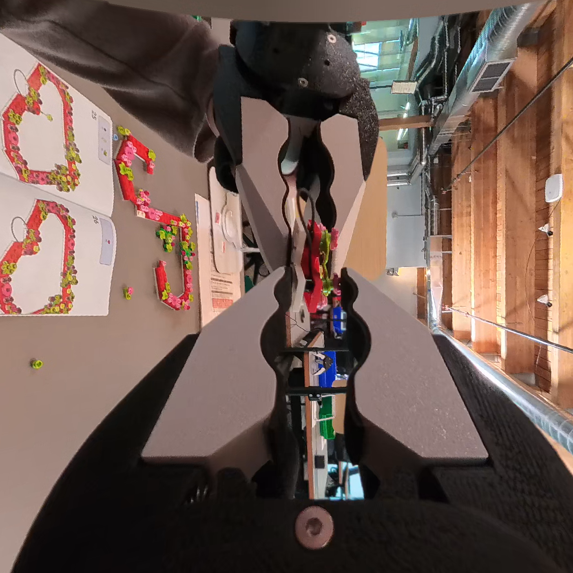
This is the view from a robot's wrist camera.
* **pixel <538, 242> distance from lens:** 401.4 cm
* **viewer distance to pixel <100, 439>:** 7.0 cm
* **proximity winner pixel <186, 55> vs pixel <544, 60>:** pixel <186, 55>
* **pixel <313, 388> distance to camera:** 86.8 cm
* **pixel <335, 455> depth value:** 391.2 cm
